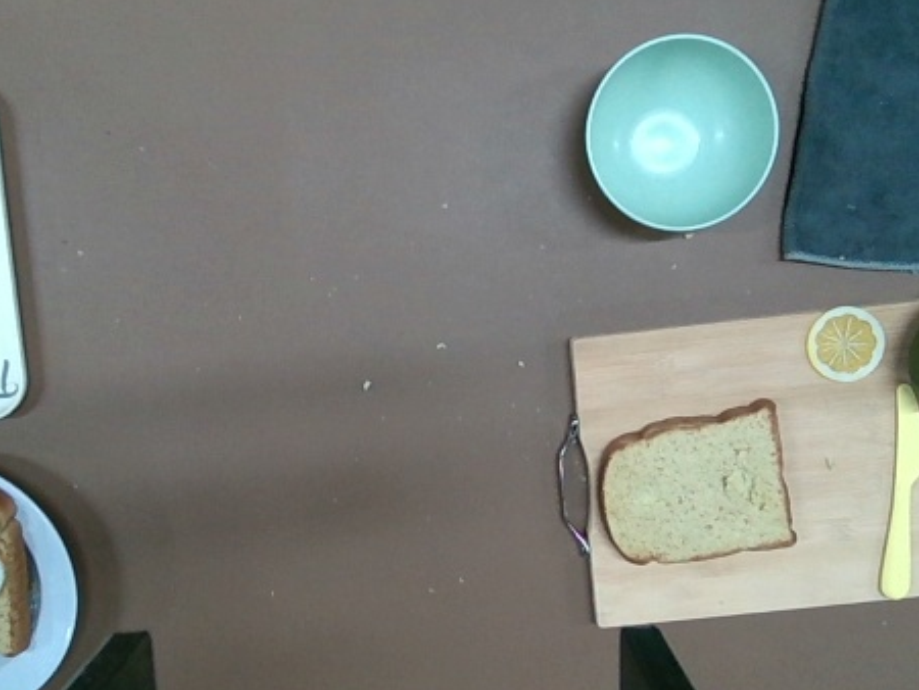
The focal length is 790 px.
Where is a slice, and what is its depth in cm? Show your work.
Position in the image: (693, 488)
Edge pixels: (602, 500), (781, 471)
Size in the image = sqrt((781 - 602)^2 + (500 - 471)^2) = 181 px
Real size ≈ 14.1 cm
Depth = focal length * real size / size in the image = 790 * 14.1 / 181 = 61.5 cm
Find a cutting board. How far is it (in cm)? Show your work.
Position in the image: (634, 380)
Edge pixels: (589, 481), (892, 451)
Size in the image = sqrt((892 - 589)^2 + (481 - 451)^2) = 304 px
Real size ≈ 23.5 cm
Depth = focal length * real size / size in the image = 790 * 23.5 / 304 = 61.1 cm
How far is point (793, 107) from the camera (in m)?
0.588
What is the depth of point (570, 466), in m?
0.625
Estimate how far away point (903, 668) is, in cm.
64.3
